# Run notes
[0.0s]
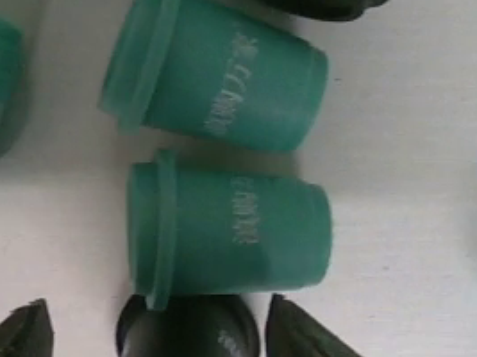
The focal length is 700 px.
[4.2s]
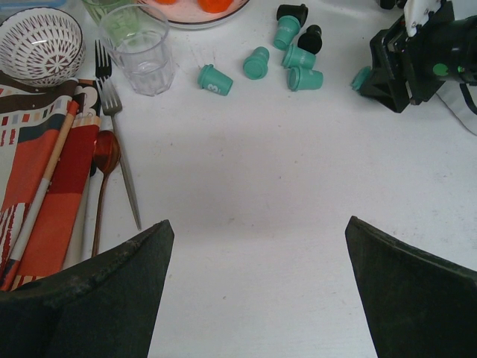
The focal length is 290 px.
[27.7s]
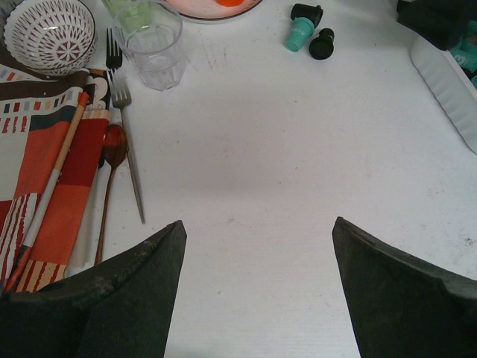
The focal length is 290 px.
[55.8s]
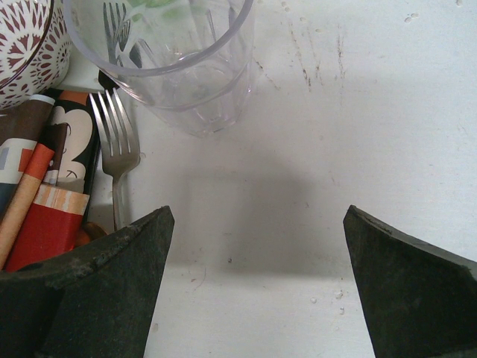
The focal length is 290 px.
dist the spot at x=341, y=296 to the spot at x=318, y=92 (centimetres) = 12.9
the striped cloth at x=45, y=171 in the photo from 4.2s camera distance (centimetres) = 34.3
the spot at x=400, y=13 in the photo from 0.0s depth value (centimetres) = 16.6
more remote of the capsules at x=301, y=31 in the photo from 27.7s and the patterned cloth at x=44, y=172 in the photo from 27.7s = capsules
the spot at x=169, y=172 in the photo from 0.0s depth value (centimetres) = 14.7
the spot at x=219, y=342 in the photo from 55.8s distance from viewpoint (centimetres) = 16.5
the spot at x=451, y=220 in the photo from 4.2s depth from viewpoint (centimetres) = 36.6
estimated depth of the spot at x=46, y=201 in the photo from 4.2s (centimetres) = 33.8
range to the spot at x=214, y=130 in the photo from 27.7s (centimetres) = 41.1
